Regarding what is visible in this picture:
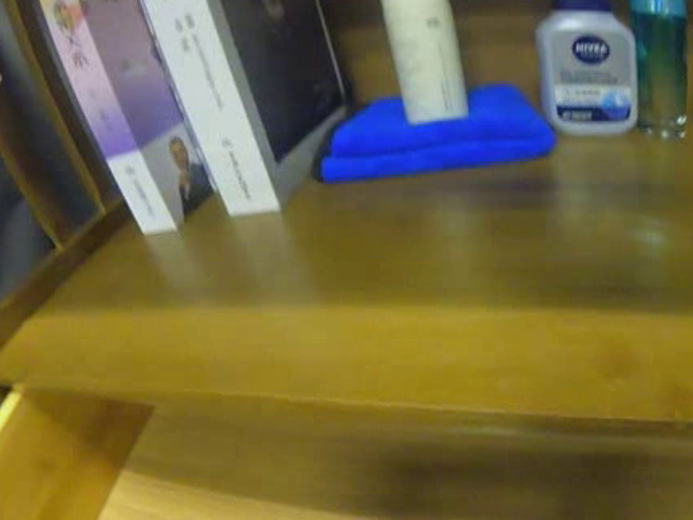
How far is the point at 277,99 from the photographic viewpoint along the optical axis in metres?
0.305

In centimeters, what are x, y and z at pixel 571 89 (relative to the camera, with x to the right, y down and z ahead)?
(13.3, -13.3, 30.0)

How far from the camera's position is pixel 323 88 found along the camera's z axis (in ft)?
1.209

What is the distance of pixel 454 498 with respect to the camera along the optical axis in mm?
236

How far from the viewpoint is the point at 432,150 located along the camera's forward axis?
0.990 ft

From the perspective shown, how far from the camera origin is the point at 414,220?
25.6cm

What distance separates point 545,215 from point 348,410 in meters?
0.143

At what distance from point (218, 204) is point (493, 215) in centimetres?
18.0

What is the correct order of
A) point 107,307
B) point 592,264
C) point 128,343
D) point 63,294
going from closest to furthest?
point 592,264, point 128,343, point 107,307, point 63,294

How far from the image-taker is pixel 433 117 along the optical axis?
0.340 m

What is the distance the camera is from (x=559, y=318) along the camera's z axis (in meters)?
0.170

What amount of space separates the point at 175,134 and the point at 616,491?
0.347m

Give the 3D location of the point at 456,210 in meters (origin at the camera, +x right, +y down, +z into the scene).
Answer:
(0.052, -0.029, 0.256)

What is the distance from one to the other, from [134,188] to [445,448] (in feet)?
0.841

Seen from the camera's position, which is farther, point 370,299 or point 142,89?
point 142,89

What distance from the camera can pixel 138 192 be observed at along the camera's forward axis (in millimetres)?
314

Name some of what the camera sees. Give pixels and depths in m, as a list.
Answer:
- teal bottle [658,52]: 0.274 m
- white pump bottle [422,23]: 0.307 m
- folded blue cloth [436,134]: 0.300 m
- tabletop [585,281]: 0.186 m
